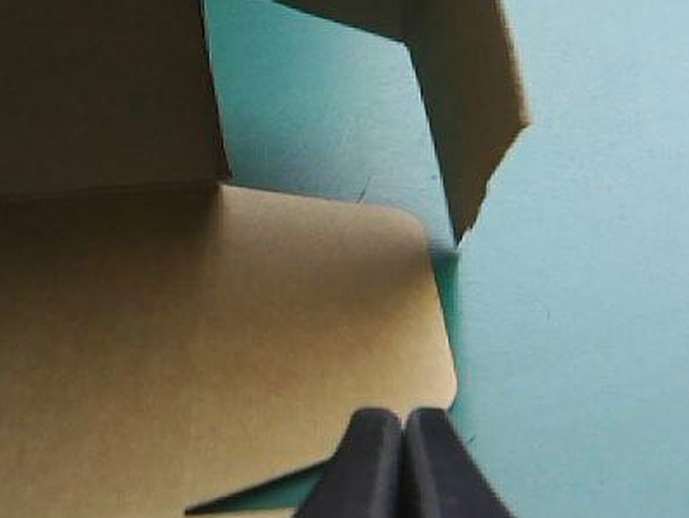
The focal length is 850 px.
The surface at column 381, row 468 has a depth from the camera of 9.9cm.
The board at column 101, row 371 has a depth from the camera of 33.1cm.
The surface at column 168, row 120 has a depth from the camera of 39.8cm.
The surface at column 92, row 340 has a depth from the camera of 34.2cm.
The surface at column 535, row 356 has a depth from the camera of 33.5cm.
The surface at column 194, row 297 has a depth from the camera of 36.0cm.
